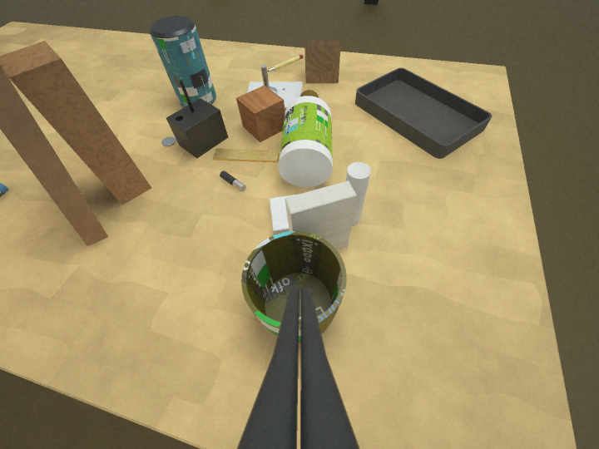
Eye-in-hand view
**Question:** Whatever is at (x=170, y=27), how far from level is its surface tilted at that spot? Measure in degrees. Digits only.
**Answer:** 0

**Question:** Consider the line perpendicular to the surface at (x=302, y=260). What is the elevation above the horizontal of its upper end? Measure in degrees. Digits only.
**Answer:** 5

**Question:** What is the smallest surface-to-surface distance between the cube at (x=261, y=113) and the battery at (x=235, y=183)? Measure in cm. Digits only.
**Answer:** 8

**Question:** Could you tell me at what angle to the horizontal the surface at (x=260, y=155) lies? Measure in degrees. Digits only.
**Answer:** 0

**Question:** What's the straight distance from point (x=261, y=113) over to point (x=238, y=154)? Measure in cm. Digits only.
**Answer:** 7

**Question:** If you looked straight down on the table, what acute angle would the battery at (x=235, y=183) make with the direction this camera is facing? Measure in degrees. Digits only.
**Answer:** 45

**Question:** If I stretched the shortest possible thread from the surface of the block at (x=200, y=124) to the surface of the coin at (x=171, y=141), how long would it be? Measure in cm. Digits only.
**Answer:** 1

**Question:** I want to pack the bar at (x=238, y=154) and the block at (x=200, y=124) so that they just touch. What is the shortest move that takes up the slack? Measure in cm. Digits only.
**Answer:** 1

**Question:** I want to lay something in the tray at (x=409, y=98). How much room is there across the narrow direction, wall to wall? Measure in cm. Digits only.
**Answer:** 11

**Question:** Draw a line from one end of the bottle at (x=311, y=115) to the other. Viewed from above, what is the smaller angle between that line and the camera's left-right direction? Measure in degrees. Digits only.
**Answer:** 87

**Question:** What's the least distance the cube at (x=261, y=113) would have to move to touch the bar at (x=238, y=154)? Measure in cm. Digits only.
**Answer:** 2

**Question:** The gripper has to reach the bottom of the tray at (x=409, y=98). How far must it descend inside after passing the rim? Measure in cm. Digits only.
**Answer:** 2

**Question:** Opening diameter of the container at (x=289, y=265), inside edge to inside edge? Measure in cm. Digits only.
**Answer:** 8

